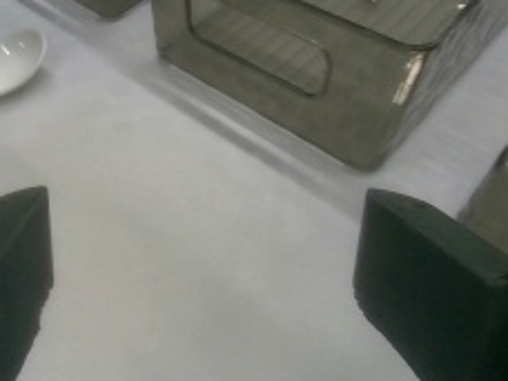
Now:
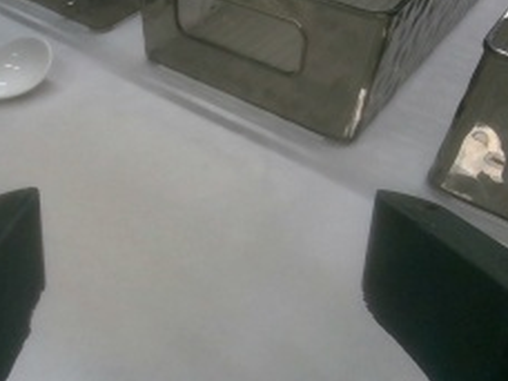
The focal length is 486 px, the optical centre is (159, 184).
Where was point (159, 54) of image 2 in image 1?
[170, 52]
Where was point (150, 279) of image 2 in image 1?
[144, 327]
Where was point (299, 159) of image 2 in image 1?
[315, 188]
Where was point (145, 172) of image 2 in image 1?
[148, 197]
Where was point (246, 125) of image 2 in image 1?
[260, 143]
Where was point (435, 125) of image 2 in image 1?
[473, 152]
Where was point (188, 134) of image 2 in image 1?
[196, 152]
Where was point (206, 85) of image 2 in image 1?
[220, 91]
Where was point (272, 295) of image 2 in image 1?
[272, 354]
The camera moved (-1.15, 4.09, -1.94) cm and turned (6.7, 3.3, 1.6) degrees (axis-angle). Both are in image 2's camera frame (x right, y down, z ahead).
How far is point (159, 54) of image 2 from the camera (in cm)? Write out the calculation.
Match in image 1: (170, 52)
Lens distortion: small
With the camera's turn undone = (170, 52) rotated by (-6.7, -3.3, -1.6) degrees = (139, 111)
Disparity in y = 111 − 54 = 57 px
Pixels from centre = 111 − 184 = -73 px
Depth = (focal length × move down − pixels from centre × move ahead) / disparity = (486 × 4.09 − (-73) × (-1.94)) / 57 = (1987.74 − 141.62) / 57 = 1846.12 / 57 = 32.4 cm
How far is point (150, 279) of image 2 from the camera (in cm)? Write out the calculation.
Match in image 1: (144, 327)
Lens distortion: small
With the camera's turn undone = (144, 327) rotated by (-6.7, -3.3, -1.6) degrees = (120, 393)
Disparity in y = 393 − 279 = 114 px
Pixels from centre = 393 − 184 = 209 px
Depth = (focal length × move down − pixels from centre × move ahead) / disparity = (486 × 4.09 − 209 × (-1.94)) / 114 = (1987.74 − (-405.46)) / 114 = 2393.2 / 114 = 21.0 cm
